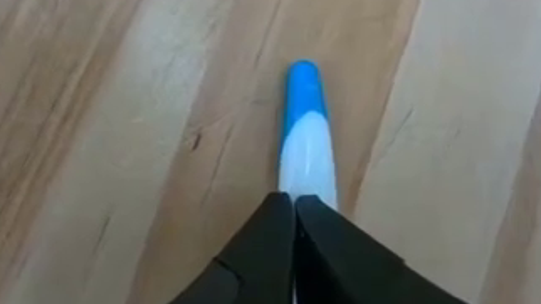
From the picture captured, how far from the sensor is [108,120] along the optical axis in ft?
0.339

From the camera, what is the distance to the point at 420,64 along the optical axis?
0.426 feet

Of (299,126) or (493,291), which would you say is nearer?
(299,126)

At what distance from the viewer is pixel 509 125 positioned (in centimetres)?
14.3

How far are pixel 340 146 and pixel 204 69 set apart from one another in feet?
0.118

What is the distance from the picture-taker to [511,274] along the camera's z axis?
0.490 ft

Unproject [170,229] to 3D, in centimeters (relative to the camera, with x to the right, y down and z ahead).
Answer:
(-2.0, 1.6, 11.1)

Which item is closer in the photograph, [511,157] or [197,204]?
[197,204]

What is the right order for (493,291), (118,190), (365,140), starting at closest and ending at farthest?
(118,190) → (365,140) → (493,291)

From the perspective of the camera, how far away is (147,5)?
10.3cm

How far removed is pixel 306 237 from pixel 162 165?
0.119ft

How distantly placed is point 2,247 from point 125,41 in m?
0.045

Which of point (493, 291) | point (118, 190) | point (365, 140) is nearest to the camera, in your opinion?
point (118, 190)

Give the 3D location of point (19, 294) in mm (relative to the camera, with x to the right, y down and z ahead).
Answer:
(-47, 27, 101)

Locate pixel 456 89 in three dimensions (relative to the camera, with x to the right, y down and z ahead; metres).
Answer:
(0.045, -0.015, 0.135)

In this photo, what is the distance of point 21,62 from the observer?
96 millimetres

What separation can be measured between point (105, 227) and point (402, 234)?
0.070m

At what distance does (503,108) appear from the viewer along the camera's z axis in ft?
0.464

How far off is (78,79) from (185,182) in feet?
0.096

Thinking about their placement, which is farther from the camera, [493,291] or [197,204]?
[493,291]

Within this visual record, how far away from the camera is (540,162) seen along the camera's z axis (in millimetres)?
148

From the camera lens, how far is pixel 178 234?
112 millimetres

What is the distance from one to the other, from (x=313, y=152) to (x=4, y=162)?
61 millimetres
